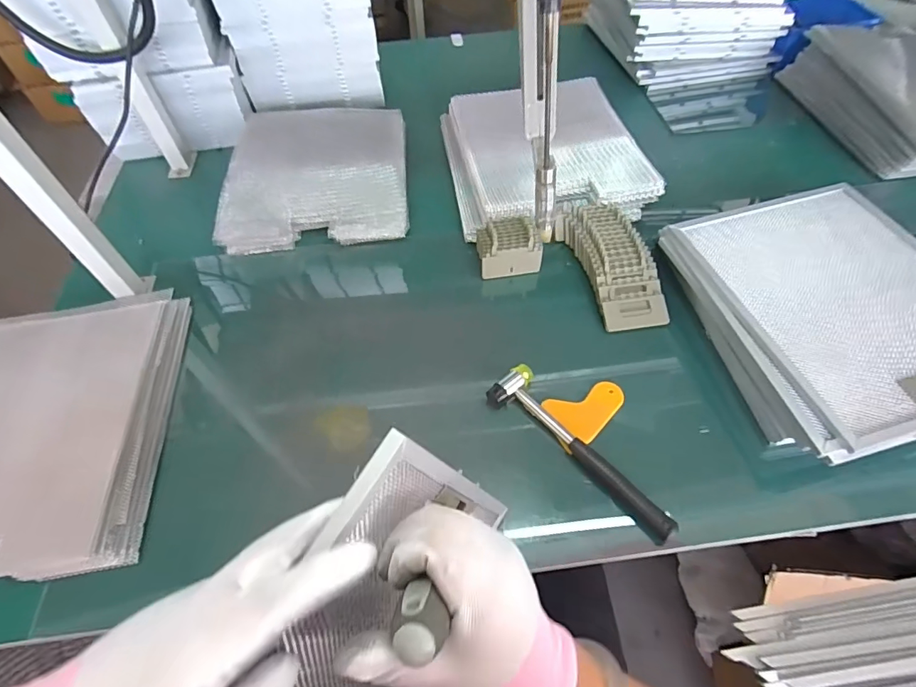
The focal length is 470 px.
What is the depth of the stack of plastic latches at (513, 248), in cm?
69.4
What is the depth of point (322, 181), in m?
0.767
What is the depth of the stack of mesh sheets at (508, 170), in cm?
79.3
